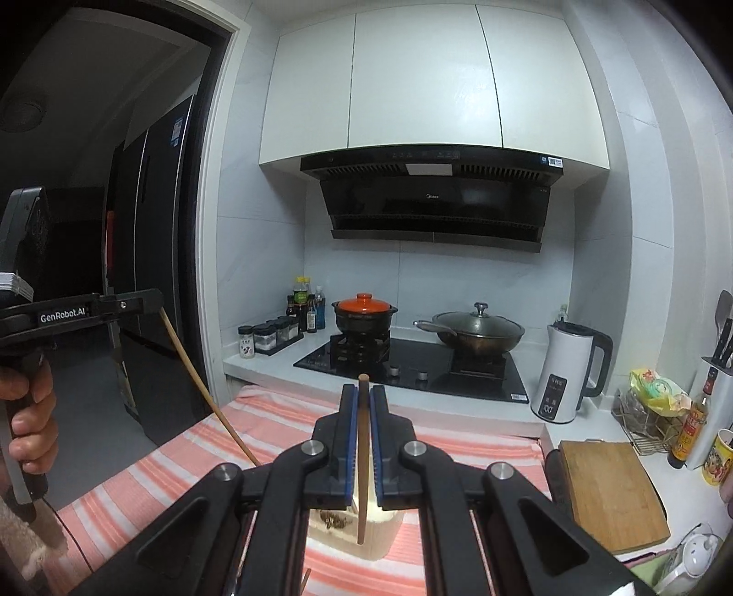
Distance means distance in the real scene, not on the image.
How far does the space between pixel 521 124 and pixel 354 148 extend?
55.1 cm

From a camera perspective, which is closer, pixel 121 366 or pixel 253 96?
pixel 253 96

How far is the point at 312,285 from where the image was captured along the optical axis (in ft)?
4.55

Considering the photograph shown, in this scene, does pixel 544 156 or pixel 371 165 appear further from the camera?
pixel 371 165

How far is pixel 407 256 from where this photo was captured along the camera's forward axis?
1202mm

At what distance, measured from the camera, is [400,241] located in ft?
3.94

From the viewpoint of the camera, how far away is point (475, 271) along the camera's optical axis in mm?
1114

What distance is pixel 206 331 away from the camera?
2.727 ft

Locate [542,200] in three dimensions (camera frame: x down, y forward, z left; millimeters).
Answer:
(-414, 788, -644)

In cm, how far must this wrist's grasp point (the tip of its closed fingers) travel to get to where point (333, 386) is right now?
68.8

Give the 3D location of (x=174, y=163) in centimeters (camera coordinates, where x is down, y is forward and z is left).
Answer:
(-58.3, 77.4, 71.3)

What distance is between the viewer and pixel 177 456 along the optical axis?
1.589 feet

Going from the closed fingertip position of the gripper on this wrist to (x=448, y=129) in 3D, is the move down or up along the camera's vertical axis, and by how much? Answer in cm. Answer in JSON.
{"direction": "up", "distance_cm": 61.1}

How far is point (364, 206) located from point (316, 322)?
582 mm

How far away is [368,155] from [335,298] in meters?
0.72

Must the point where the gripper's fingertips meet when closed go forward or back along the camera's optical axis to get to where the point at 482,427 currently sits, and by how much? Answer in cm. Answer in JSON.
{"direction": "forward", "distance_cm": 50.1}

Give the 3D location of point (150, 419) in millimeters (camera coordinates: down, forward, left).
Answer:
(607, 1231, 1247)

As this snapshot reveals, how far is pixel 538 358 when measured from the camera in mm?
989

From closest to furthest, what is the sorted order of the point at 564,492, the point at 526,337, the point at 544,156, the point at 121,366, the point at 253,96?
the point at 564,492, the point at 544,156, the point at 253,96, the point at 526,337, the point at 121,366

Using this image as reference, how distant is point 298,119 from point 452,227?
729mm

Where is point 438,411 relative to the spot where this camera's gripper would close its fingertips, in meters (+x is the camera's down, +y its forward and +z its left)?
(0.204, 0.544, -0.194)

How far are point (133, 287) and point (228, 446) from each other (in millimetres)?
1038

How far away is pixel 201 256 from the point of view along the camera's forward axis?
0.78m

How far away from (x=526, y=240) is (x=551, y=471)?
32.93 inches

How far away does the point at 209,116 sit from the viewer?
665mm

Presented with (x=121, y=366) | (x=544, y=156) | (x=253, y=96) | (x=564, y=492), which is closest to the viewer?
(x=564, y=492)

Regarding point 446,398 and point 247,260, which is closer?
point 446,398
